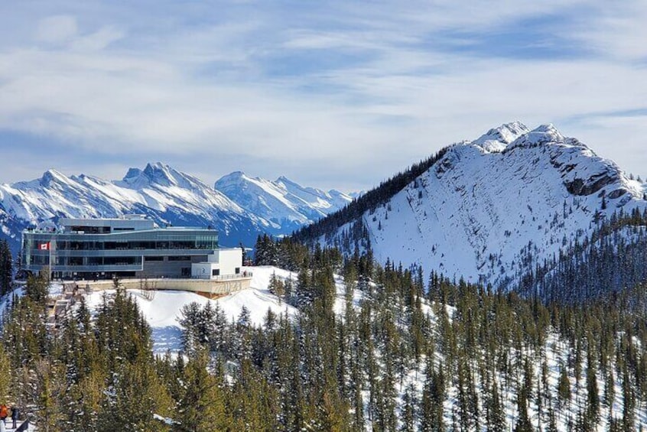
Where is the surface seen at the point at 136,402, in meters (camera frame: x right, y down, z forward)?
(-17.32, 17.28, 59.69)

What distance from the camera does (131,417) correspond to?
193 feet

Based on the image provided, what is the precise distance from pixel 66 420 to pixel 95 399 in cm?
602

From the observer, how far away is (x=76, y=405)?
243 ft

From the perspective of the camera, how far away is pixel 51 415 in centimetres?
7094

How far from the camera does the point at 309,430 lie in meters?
68.6

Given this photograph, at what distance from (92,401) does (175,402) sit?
29.5 feet

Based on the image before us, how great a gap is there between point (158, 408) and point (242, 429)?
48.4 ft

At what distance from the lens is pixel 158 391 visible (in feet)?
229

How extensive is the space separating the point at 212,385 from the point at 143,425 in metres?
11.4

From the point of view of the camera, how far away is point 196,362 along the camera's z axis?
2308 inches

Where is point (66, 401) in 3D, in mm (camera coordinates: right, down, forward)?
(-31029, 22474, 77938)

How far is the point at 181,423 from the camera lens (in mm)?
50375

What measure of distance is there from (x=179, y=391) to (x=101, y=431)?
1299cm

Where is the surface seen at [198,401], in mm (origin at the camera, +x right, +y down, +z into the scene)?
(-9744, 14481, 50219)

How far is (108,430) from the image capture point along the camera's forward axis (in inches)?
2399

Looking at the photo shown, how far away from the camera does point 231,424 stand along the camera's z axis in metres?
75.3
